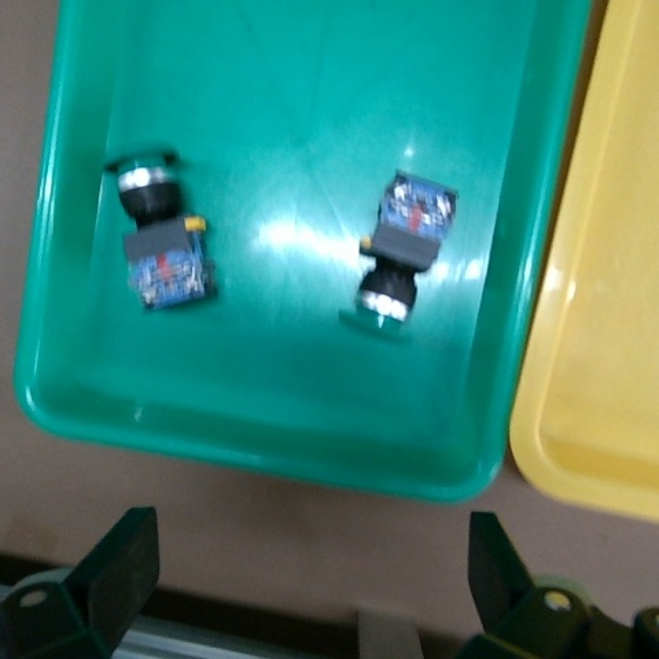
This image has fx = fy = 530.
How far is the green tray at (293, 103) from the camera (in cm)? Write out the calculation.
Real size ≈ 25.0 cm
Opposite edges: (39, 190), (540, 253)
Apparent size = sqrt((540 - 39)^2 + (253 - 190)^2) = 505 px
Depth = focal length * real size / apparent size = 530 * 25.0 / 505 = 26.2 cm
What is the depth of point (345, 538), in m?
0.295
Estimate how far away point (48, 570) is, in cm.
29.9
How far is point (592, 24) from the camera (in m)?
0.259
